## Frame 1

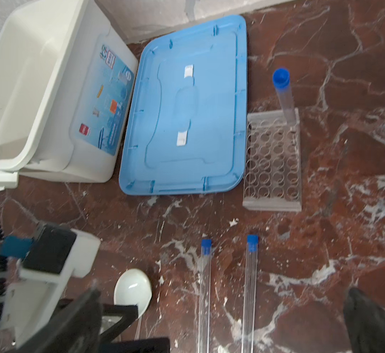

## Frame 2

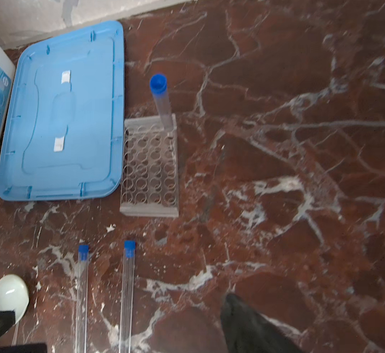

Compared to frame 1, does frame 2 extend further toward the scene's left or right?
Right.
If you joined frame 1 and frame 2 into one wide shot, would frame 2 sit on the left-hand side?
No.
